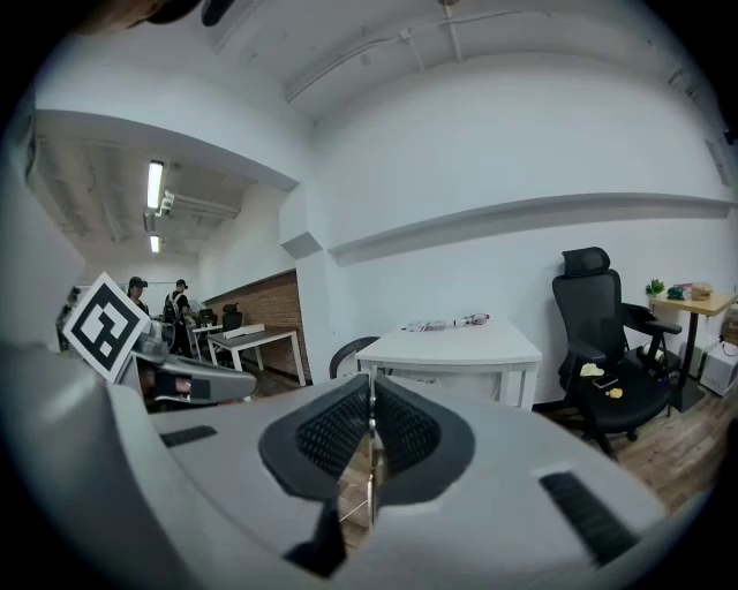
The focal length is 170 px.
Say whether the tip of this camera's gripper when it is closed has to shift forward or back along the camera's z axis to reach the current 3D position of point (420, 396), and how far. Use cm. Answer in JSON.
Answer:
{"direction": "back", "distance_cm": 3.1}

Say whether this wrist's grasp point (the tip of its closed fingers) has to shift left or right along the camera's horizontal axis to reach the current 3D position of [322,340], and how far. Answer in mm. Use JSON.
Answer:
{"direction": "left", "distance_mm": 428}

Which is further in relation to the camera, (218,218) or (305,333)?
(218,218)

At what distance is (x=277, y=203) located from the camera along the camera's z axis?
194.2cm

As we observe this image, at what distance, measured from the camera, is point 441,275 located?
1191 millimetres

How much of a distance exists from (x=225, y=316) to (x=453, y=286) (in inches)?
127.57

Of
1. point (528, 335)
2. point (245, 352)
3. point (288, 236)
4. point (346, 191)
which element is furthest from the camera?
point (245, 352)

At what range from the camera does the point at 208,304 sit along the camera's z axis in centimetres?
409.6

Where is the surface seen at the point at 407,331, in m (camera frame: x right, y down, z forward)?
(0.258, 0.272, 1.170)

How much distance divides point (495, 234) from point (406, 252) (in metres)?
0.647

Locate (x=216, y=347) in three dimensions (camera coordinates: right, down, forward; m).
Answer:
(-2.390, 0.862, 2.114)

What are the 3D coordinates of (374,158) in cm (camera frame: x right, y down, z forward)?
(3.2, -109.2, 121.7)

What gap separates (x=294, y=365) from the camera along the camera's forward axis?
2064 millimetres

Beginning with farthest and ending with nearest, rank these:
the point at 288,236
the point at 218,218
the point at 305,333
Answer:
1. the point at 218,218
2. the point at 305,333
3. the point at 288,236

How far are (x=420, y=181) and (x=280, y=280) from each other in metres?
1.959

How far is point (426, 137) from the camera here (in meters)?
1.007

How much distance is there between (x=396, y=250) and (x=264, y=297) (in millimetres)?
2083

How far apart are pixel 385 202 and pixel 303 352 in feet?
6.026

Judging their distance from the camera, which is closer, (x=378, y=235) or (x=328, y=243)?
(x=378, y=235)

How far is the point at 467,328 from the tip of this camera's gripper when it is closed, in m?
1.079

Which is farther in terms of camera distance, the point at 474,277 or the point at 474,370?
the point at 474,277

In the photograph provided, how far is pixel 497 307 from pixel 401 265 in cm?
74.9

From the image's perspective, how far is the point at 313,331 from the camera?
1.571 meters

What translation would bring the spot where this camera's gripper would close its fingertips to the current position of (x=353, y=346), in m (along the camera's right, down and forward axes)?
(-0.139, 0.418, 1.358)

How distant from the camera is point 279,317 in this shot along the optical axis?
7.185 feet

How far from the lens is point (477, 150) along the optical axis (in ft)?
2.803

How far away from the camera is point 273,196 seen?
1.987 meters
